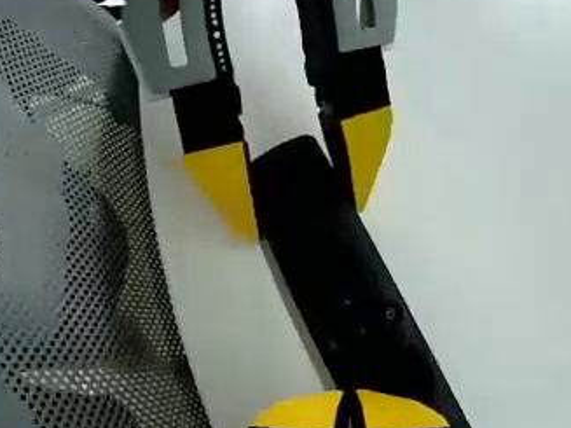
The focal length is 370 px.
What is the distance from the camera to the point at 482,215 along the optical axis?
15.3 centimetres

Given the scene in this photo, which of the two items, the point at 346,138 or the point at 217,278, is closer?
the point at 346,138

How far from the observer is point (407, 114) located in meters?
0.18

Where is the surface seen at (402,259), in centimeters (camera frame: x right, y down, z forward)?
(4.9, 1.9, 14.9)

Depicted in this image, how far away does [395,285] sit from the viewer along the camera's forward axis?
135 millimetres

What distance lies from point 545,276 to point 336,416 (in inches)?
4.78

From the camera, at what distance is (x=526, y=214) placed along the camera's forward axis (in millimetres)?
151

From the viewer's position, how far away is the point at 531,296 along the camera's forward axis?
0.14 m

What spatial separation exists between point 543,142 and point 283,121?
145mm

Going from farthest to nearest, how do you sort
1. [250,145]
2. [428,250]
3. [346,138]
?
[250,145]
[428,250]
[346,138]

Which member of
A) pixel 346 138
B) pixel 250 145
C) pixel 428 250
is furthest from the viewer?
pixel 250 145

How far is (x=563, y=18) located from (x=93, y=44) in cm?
36.9

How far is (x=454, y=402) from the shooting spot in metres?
0.12

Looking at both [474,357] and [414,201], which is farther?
[414,201]

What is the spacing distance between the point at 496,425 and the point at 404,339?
2.32 inches

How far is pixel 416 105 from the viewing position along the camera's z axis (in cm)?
18.2

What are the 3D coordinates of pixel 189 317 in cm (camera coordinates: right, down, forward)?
(-4.1, 4.2, 14.7)

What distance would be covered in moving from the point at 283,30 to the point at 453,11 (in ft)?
0.41

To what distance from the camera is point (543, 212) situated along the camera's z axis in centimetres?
15.1

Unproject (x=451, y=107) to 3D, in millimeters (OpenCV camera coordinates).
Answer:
(88, -59, 180)

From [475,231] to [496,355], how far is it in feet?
0.19

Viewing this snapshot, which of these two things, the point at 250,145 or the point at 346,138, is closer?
the point at 346,138

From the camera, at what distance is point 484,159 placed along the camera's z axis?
0.17m
